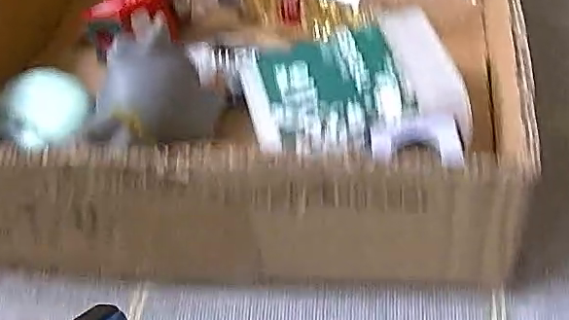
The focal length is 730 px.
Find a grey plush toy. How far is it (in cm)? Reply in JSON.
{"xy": [156, 98], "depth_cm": 28.3}
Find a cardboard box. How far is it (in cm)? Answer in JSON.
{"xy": [231, 212], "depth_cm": 24.7}
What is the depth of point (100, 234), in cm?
26.3
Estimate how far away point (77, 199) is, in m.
0.248
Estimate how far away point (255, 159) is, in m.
0.228
